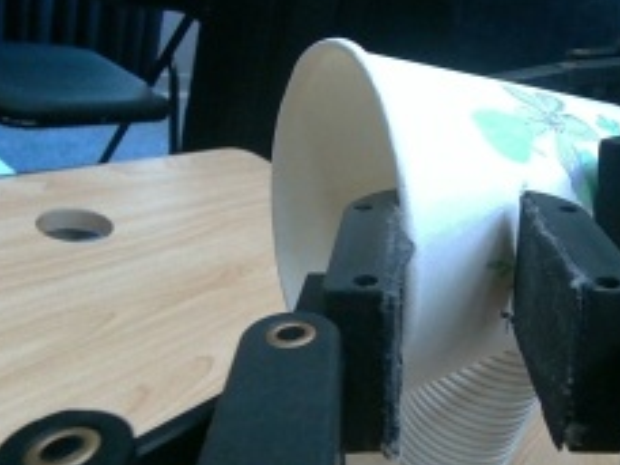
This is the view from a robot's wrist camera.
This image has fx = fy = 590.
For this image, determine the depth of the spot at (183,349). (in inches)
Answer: 14.2 inches
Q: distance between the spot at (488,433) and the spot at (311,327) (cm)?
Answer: 25.0 centimetres
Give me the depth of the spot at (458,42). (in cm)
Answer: 131.9 centimetres
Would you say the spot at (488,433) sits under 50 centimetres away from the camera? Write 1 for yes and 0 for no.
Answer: 1
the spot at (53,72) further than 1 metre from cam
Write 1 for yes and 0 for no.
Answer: 1
